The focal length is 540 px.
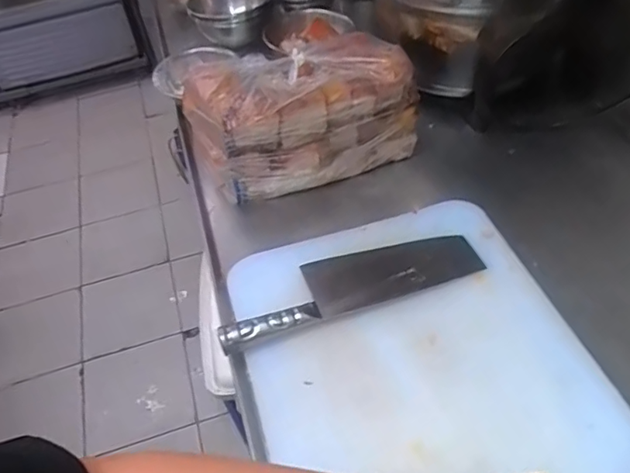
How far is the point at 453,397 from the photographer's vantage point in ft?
1.803

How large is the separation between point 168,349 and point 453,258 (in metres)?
1.190

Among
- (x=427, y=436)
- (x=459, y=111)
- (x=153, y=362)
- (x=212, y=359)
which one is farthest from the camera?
(x=153, y=362)

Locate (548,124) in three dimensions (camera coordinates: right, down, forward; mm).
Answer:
(371, -178, 853)

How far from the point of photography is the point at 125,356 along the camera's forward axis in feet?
5.327

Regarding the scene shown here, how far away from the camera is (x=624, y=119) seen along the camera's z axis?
2.632ft

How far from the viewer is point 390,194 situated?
2.690 ft

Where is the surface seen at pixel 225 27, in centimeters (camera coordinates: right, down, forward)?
(-18.1, -42.5, 109.1)

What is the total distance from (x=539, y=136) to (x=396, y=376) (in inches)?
19.47

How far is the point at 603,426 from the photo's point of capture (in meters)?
0.504

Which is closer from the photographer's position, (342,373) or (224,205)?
(342,373)

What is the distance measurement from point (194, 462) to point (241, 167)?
437mm

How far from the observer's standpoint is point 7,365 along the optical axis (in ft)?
5.774

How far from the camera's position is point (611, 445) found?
19.51 inches

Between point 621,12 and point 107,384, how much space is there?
1541 millimetres

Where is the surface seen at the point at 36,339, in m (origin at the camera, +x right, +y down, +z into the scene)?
(-0.939, 0.347, 1.810)

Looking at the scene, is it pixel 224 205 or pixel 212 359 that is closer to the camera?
pixel 224 205

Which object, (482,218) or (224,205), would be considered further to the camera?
(224,205)

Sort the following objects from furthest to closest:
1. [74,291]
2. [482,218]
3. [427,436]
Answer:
[74,291] → [482,218] → [427,436]

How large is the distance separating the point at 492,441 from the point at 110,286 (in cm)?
162.4

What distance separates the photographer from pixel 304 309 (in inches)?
23.64

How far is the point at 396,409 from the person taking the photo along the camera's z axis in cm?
55.5

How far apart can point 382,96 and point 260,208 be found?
0.238 m
